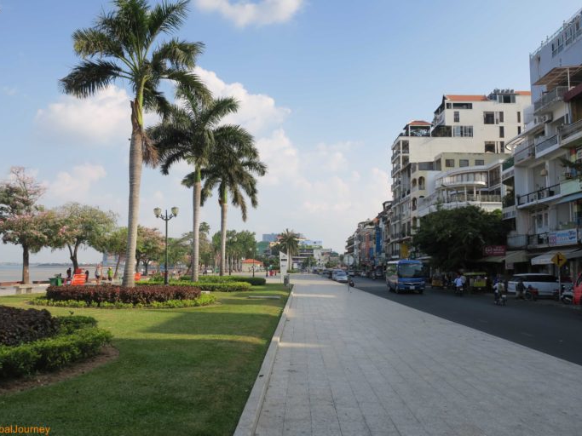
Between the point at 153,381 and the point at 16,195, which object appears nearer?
the point at 153,381

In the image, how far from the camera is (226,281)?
32.4m

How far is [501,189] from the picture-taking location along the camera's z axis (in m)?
55.4

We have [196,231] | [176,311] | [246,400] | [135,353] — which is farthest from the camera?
[196,231]

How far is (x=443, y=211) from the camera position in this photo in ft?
148

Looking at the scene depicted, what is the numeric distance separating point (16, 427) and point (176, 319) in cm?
914

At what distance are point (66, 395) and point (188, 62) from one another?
49.3ft

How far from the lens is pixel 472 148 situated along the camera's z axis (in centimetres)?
7383

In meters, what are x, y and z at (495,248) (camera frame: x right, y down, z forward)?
(17.63, 2.61, 40.47)

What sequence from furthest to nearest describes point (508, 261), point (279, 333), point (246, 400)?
1. point (508, 261)
2. point (279, 333)
3. point (246, 400)

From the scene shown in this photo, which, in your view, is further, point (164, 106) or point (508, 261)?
point (508, 261)

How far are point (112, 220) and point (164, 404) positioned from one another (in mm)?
37388

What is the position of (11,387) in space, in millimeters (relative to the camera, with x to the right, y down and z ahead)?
(-3516, 2127, 5794)

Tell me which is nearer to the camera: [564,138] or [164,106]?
[164,106]

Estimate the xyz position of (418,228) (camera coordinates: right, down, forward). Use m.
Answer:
(13.66, 1.14, 50.06)

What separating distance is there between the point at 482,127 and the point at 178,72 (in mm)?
65670

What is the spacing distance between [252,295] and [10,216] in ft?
57.3

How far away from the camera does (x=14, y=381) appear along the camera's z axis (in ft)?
19.7

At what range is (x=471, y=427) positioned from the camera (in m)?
5.37

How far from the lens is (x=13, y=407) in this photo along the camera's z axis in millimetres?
5033

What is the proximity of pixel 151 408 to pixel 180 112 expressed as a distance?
2188 centimetres

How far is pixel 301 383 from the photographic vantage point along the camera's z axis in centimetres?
747

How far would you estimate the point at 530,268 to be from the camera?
40621 millimetres
